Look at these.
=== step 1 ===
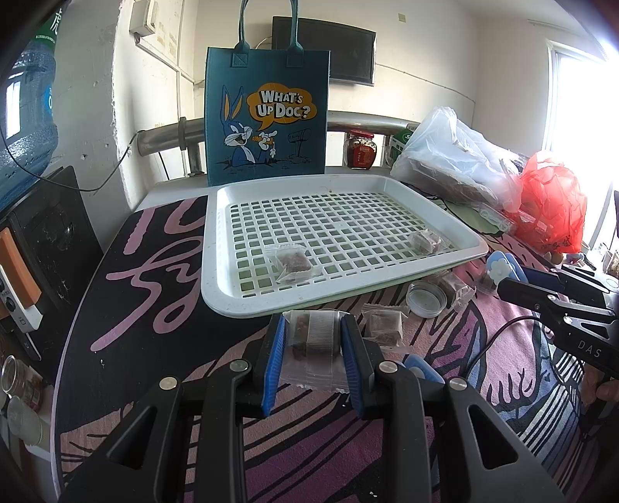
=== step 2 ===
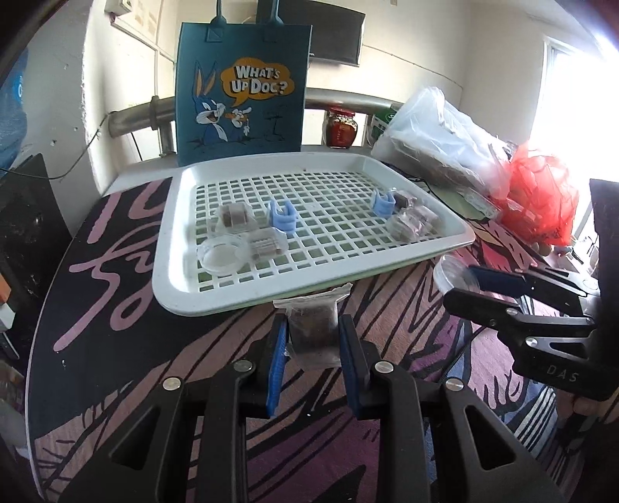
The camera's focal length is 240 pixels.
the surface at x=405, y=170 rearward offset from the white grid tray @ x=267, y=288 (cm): 30.7
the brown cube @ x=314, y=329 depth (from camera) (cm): 11.1
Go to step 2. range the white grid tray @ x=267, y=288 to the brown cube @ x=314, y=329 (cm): 4.2
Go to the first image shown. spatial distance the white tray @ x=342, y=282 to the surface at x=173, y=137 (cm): 50.2
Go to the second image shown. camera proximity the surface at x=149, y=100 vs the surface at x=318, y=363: surface at x=318, y=363
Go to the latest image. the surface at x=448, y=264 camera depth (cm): 15.0
